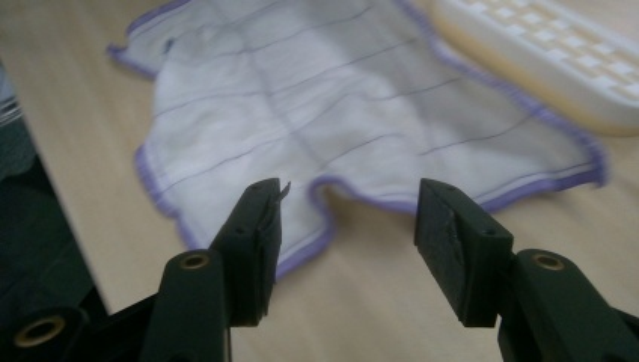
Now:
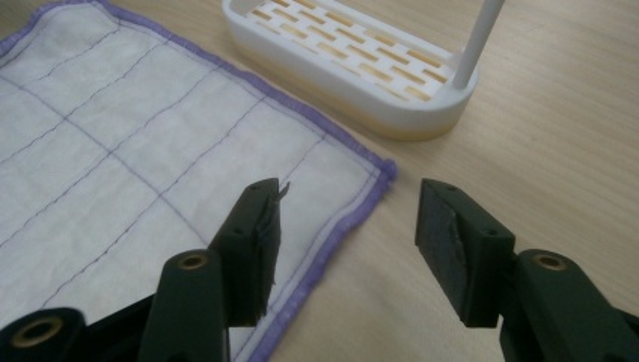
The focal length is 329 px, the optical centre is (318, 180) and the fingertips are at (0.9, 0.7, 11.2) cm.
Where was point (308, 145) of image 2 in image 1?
[507, 123]
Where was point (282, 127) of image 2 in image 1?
[480, 104]
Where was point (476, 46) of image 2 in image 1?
out of view
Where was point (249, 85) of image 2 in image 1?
[449, 59]
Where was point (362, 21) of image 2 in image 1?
[567, 17]
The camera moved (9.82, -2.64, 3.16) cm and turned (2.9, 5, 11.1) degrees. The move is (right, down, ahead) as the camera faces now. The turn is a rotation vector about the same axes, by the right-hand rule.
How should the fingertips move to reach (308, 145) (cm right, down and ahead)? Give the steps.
Same point in image 1: (507, 123)
Lens distortion: small
Without the rotation = (507, 123) rotated by (-2.9, -5, -11.1) degrees = (457, 111)
Shift in x = 457 − 308 = 149 px
Pixels from centre = 457 − 318 = 139 px
Depth = (focal length × move right − pixels from centre × move ahead) ÷ shift = (329 × 9.82 − 139 × 3.16) ÷ 149 = (3230.78 − 439.24) ÷ 149 = 2791.54 ÷ 149 = 18.7 cm
Right of the camera = (x − centre x) × depth ÷ focal length = (308 − 318) × 18.7 ÷ 329 = -0.6 cm
Down from the camera = (y − centre y) × depth ÷ focal length = (145 − 180) × 18.7 ÷ 329 = -2.0 cm
Offset = (right, down, depth) − fingertips = (-0.6, -2.0, 18.7) − (0.9, 0.7, 11.2) = (-1.5, -2.7, 7.5) cm
Would closing now pinch that exact spot? no
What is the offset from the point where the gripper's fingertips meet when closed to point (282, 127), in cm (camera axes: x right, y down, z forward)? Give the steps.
Same point in image 1: (480, 104)
Lens distortion: small
Without the rotation = (480, 104) rotated by (-2.9, -5, -11.1) degrees = (429, 98)
Shift in x = 429 − 282 = 147 px
Pixels from centre = 429 − 318 = 111 px
Depth = (focal length × move right − pixels from centre × move ahead) ÷ shift = (329 × 9.82 − 111 × 3.16) ÷ 147 = (3230.78 − 350.76) ÷ 147 = 2880.02 ÷ 147 = 19.6 cm
Right of the camera = (x − centre x) × depth ÷ focal length = (282 − 318) × 19.6 ÷ 329 = -2.1 cm
Down from the camera = (y − centre y) × depth ÷ focal length = (127 − 180) × 19.6 ÷ 329 = -3.2 cm
Offset = (right, down, depth) − fingertips = (-2.1, -3.2, 19.6) − (0.9, 0.7, 11.2) = (-3.0, -3.9, 8.4) cm
Would closing now pinch that exact spot? no
